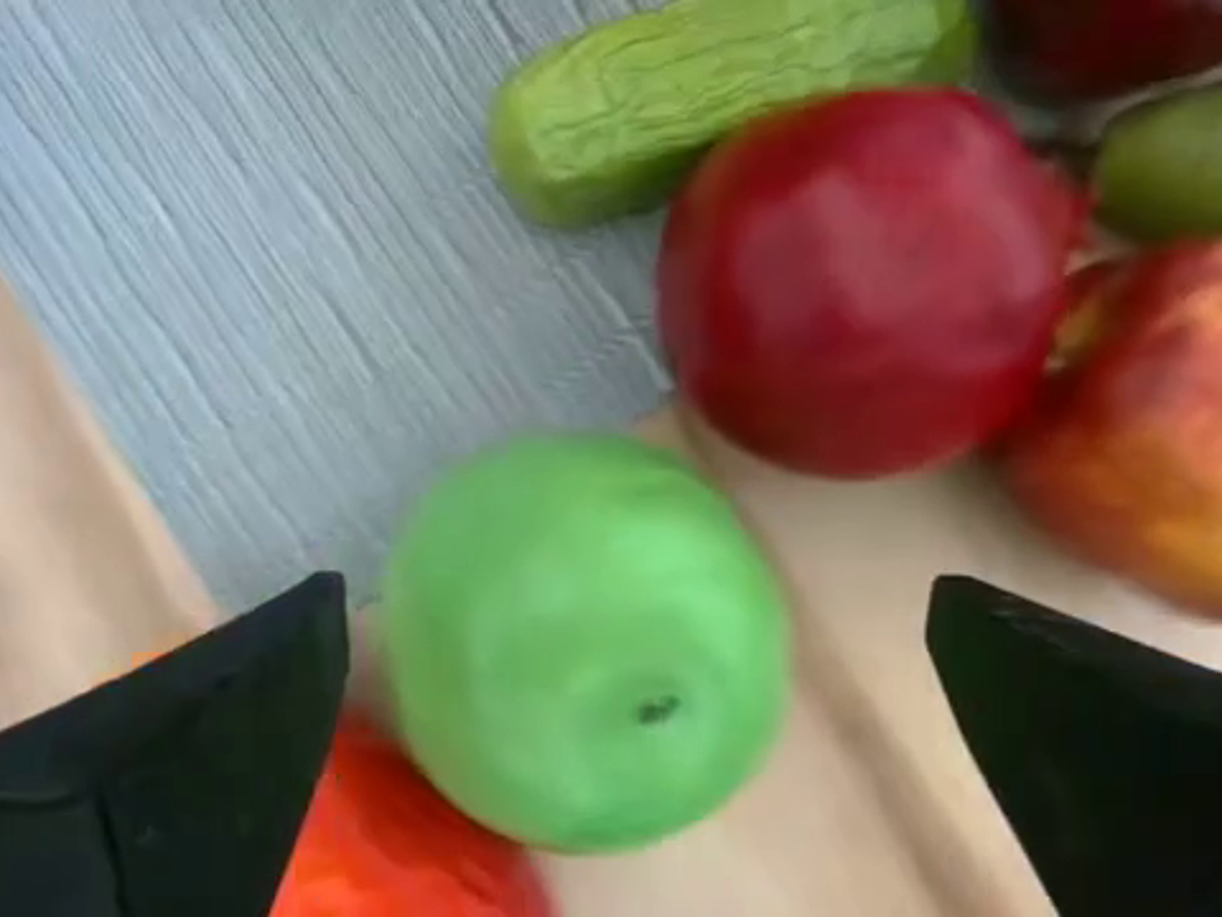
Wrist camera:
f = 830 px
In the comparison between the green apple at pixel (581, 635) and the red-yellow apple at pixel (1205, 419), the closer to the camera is the green apple.
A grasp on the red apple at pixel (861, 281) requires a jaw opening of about 8 centimeters.
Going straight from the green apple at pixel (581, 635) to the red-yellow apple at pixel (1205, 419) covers 13 centimeters.
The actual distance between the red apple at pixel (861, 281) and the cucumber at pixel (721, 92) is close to 6 centimeters.
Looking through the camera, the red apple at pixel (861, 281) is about 15 centimeters away.
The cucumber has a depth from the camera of 18 centimeters.
